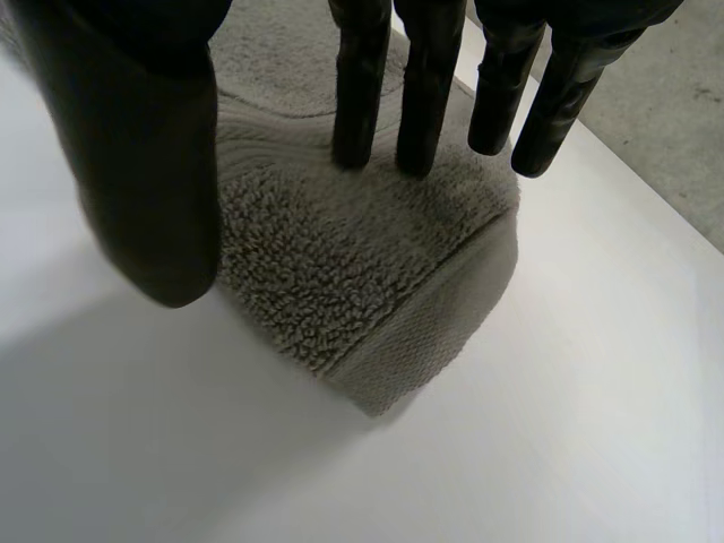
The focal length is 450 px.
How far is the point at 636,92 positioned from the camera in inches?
21.48

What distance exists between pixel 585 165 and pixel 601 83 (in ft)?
0.497

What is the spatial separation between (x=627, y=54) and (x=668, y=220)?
0.207 metres

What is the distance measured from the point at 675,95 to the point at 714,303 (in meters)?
0.257

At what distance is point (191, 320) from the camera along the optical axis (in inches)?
7.81

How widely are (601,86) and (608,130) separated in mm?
56

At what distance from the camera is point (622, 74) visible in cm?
54.7

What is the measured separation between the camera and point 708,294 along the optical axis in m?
0.445

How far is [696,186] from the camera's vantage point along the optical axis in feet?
1.795

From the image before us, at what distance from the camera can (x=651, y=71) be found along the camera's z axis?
1.741ft

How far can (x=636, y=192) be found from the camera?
20.63 inches

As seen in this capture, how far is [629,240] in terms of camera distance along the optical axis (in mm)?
429

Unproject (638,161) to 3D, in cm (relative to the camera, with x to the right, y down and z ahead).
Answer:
(36.3, -13.8, 57.1)

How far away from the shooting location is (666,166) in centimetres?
55.6

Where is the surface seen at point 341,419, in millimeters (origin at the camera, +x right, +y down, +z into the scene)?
(-8, 69, 204)

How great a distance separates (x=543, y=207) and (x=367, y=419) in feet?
0.876

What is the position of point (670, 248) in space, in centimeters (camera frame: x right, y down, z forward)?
(33.3, -2.1, 47.1)

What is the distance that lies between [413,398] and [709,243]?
1.741 feet
